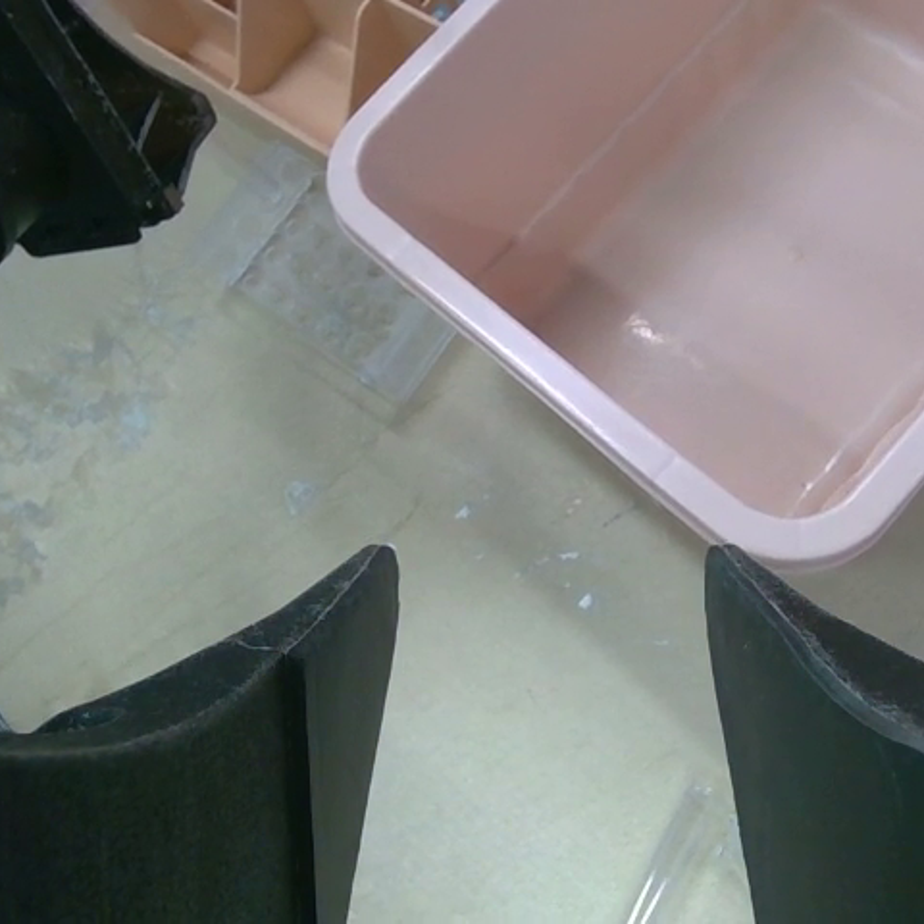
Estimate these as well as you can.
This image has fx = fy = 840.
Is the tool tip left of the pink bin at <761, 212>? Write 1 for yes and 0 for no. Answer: 1
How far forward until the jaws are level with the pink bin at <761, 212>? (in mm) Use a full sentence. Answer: The along-axis distance from the fingertips to the pink bin at <761, 212> works out to 263 mm.
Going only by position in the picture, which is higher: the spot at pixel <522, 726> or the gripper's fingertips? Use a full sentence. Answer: The gripper's fingertips are higher in the picture.
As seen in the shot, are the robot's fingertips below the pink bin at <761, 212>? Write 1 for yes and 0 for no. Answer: 1.
